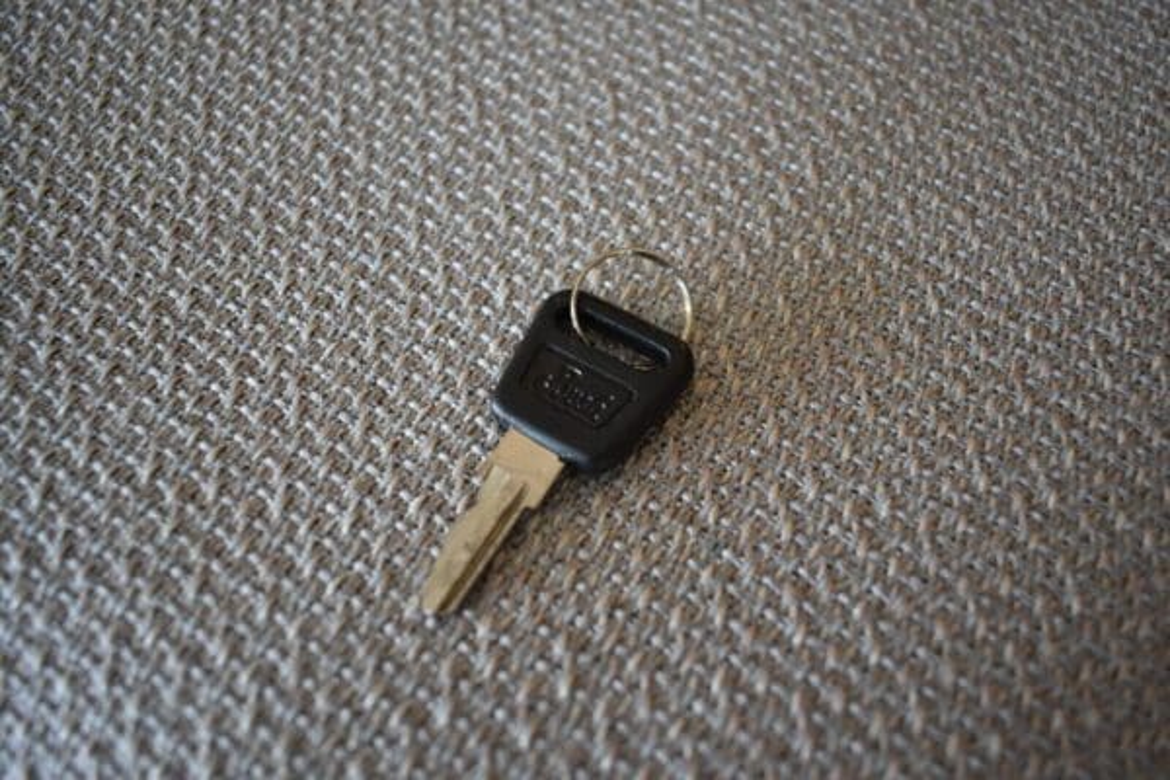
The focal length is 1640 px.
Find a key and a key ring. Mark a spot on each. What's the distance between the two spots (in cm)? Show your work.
Key: at (558, 424), depth: about 28.4 cm
Key ring: at (642, 256), depth: about 30.3 cm
Offset in the image plane: about 3.4 cm
Depth offset = 30.3 - 28.4 = 1.9 cm
Straight-line distance = sqrt(offset in the image plane^2 + depth offset^2) = sqrt(3.4^2 + 1.9^2) = 3.9 cm
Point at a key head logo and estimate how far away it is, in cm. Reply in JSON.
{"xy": [576, 389], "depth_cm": 28.7}
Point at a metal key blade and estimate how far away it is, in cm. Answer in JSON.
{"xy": [490, 517], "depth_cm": 27.7}
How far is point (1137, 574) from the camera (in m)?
0.28
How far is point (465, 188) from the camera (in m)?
0.32
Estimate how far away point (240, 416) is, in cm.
28.8
